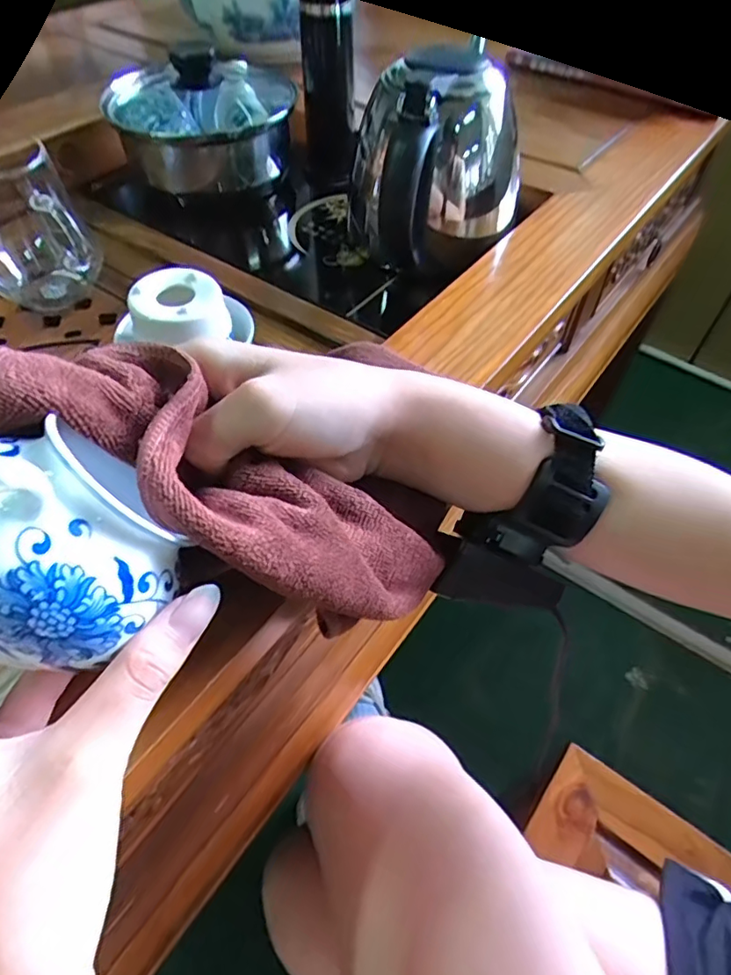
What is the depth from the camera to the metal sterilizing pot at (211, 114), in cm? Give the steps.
Opposite edges: (100, 103), (296, 103)
Physical span across the line of sight ≈ 17.6 cm
Span in the image = 296 - 100 = 196 px
Focal length ≈ 570 px
Depth = focal length × physical span / span in the image = 570 × 17.6 / 196 = 51.2 cm
